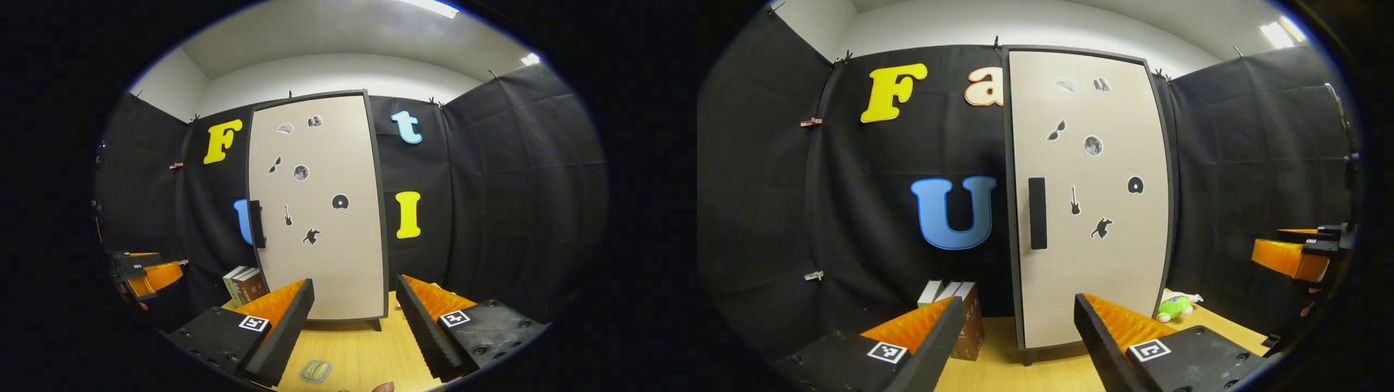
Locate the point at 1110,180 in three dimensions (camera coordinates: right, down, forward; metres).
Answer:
(0.137, -0.037, 0.463)

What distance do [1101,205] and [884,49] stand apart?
1.255 m

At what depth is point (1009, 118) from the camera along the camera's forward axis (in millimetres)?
432

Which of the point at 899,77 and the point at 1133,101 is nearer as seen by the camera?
the point at 1133,101

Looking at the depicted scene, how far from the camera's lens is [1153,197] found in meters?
0.486

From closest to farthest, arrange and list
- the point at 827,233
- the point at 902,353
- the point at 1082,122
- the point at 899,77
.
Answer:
the point at 902,353 < the point at 1082,122 < the point at 827,233 < the point at 899,77

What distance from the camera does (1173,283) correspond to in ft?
3.714

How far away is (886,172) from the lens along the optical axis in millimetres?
731

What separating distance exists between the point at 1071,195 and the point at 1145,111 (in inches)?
11.65

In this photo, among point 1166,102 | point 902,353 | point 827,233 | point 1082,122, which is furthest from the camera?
point 1166,102

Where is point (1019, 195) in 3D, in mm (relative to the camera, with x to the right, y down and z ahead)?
(-49, -2, 434)

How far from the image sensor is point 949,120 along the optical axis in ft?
2.658

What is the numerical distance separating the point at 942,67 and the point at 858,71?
437mm

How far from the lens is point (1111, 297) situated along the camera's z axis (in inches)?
18.88

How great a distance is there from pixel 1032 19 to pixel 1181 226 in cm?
152.8

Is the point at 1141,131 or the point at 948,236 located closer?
the point at 1141,131

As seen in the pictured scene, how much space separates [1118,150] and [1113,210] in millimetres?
144

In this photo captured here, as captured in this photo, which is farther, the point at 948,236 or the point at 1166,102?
the point at 1166,102

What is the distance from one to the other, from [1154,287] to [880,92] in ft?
4.133

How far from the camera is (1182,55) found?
1154 millimetres

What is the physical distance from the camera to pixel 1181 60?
1161 mm

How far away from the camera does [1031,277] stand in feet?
1.467

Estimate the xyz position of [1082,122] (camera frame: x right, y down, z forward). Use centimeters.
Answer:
(8.1, -17.3, 45.0)
